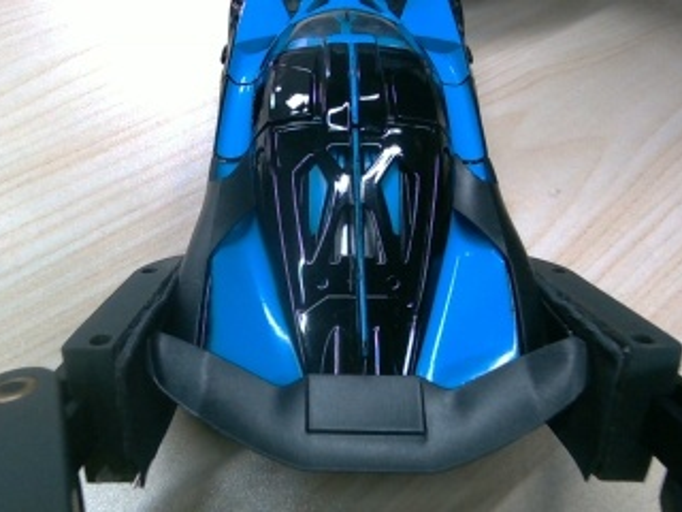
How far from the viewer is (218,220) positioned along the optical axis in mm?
80

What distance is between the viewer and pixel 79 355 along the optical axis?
0.058 metres

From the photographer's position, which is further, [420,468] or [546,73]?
[546,73]

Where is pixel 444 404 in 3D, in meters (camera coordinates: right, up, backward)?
(0.014, -0.020, -0.064)

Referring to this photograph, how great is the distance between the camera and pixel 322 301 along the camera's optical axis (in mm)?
73

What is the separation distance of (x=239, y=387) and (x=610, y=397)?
5.0cm

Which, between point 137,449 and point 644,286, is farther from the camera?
point 644,286

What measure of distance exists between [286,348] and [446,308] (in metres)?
0.026

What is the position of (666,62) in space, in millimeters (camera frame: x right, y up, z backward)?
(110, 66, -166)

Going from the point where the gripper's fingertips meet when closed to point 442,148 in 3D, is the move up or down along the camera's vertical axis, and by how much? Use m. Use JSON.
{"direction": "up", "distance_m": 0.028}

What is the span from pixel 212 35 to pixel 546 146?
4.62 inches

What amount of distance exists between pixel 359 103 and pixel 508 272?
0.040 metres

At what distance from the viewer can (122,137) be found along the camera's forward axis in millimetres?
134

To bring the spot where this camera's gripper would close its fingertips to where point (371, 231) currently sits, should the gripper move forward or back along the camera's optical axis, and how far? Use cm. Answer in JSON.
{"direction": "back", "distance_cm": 3.6}

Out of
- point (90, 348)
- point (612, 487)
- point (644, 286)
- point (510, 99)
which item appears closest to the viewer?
point (90, 348)

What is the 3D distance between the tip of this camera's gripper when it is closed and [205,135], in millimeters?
64

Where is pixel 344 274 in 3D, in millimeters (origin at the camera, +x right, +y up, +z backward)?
(0, -3, -75)

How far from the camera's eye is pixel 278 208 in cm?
8.0

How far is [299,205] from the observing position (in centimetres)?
8.0

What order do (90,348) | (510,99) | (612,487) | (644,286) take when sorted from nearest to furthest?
(90,348) → (612,487) → (644,286) → (510,99)

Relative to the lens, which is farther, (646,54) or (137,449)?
(646,54)

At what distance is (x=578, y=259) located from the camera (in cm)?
12.3

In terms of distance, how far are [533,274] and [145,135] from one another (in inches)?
4.46

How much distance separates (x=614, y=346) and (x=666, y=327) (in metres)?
0.064

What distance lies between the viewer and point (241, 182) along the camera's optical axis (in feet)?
0.278

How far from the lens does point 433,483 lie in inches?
3.68

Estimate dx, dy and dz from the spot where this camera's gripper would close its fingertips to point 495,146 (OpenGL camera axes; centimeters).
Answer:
(4.5, 4.0, -2.8)
